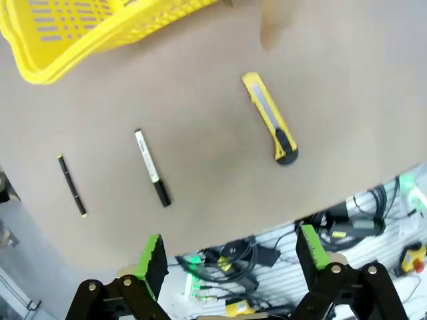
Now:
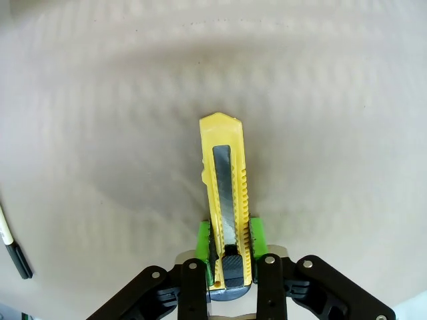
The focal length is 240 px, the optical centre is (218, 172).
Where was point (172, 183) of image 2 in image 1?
[250, 104]
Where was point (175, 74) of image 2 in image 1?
[239, 59]
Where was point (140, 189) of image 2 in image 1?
[237, 111]
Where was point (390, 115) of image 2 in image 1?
[334, 46]
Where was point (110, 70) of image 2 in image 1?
[211, 64]
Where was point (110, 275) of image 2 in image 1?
[227, 171]
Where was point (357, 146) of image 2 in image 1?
[323, 65]
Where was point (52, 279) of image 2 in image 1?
[187, 196]
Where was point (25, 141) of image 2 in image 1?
[170, 108]
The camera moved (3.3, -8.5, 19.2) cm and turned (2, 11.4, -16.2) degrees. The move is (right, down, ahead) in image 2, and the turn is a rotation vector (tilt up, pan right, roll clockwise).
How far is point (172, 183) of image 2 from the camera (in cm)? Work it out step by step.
Match in image 1: (250, 104)
Lens distortion: small
Without the rotation = (250, 104) rotated by (-2, -11.4, 16.2) degrees = (219, 118)
Parallax in y = 118 − 183 = -65 px
Pixels from centre = 118 − 172 = -54 px
Depth = (focal length × move down − pixels from centre × move ahead) / parallax = (240 × (-8.5) − (-54) × 19.2) / (-65) = (-2040 − (-1036.8)) / (-65) = -1003.2 / (-65) = 15.4 cm
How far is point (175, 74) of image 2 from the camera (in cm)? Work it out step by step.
Match in image 1: (239, 59)
Lens distortion: too large to triangulate
Depth by eye ≈ 12.4 cm
